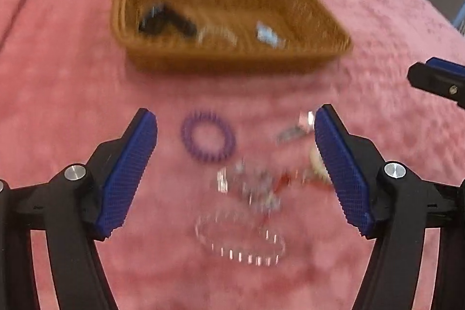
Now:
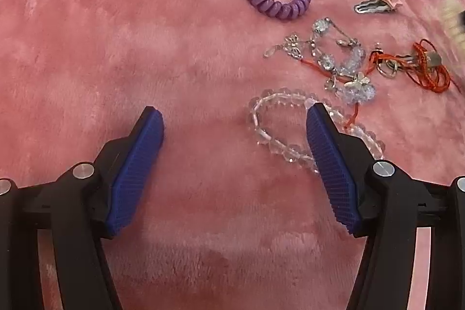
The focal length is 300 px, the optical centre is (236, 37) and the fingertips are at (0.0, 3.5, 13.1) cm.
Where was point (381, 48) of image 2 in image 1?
[290, 170]
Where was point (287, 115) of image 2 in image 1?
[218, 226]
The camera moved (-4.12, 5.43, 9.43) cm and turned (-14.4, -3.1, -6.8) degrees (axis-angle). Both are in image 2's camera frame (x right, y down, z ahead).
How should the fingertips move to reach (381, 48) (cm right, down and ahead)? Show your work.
In image 1: (290, 170)
Lens distortion: too large to triangulate
Depth by eye ≈ 18.8 cm
Right of the camera ≈ 9.9 cm
Down from the camera ≈ 0.8 cm
From the fingertips = (right, down, depth) - fingertips = (9.9, 0.8, 18.8) - (0.0, 3.5, 13.1) = (9.9, -2.7, 5.7) cm
Is that point where the fingertips would close? no
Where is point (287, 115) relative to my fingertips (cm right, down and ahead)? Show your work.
In image 1: (218, 226)
Lens distortion: too large to triangulate
Depth by eye ≈ 13.5 cm
Right of the camera ≈ 2.4 cm
Down from the camera ≈ 3.7 cm
From the fingertips = (right, down, depth) - fingertips = (2.4, 3.7, 13.5) - (0.0, 3.5, 13.1) = (2.4, 0.2, 0.4) cm
Is that point where the fingertips would close? maybe
